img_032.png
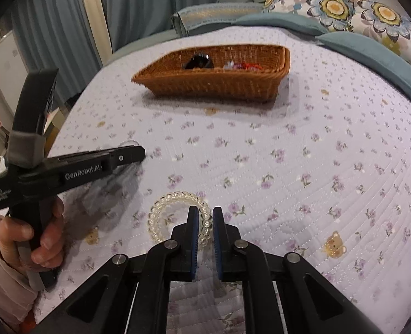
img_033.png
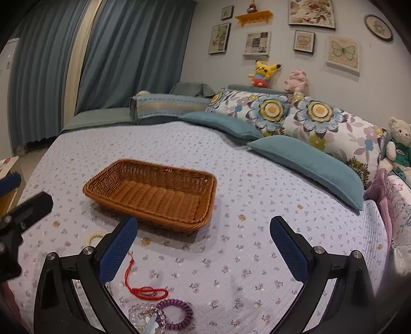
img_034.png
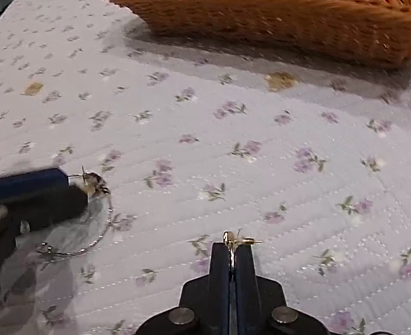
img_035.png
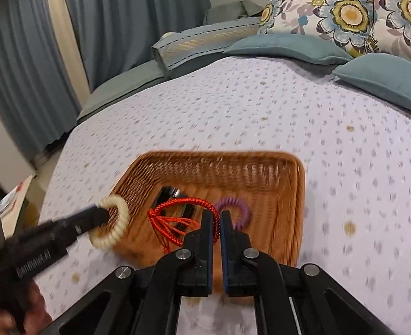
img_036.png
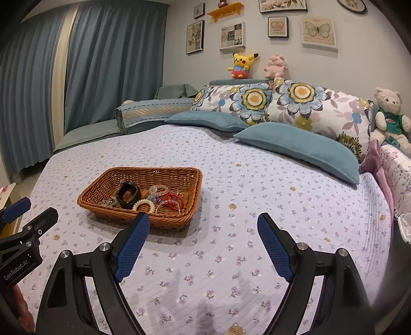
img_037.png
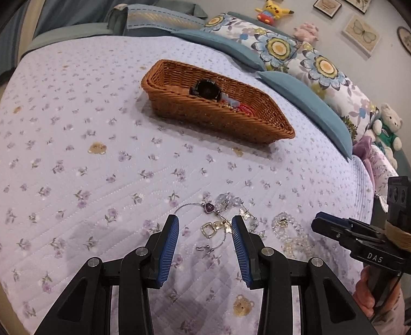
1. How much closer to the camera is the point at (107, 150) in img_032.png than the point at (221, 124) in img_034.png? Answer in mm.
39 millimeters
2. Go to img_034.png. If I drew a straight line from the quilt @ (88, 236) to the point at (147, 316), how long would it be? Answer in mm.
55 millimeters
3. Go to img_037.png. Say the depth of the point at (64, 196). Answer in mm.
116 millimeters
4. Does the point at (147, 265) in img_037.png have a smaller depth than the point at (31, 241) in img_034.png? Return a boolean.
True
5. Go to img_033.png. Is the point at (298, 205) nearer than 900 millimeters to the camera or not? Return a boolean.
True
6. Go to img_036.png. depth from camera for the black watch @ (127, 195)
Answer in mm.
381 millimeters
